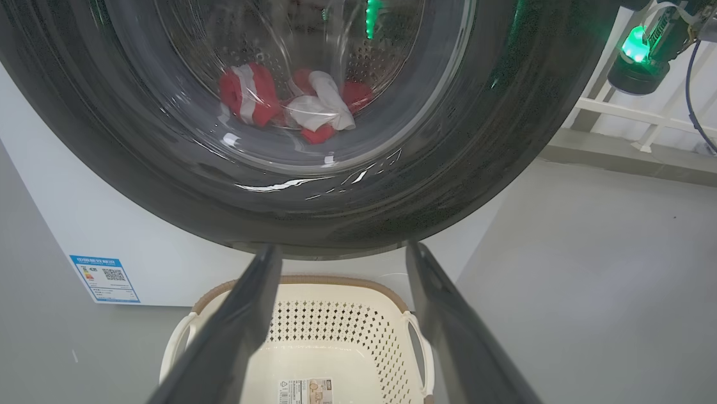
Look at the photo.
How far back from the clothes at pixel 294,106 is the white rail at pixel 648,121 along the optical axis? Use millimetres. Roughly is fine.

Around 855 mm

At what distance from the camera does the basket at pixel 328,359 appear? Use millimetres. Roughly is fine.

Around 469 mm

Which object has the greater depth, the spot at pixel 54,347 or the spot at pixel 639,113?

The spot at pixel 639,113

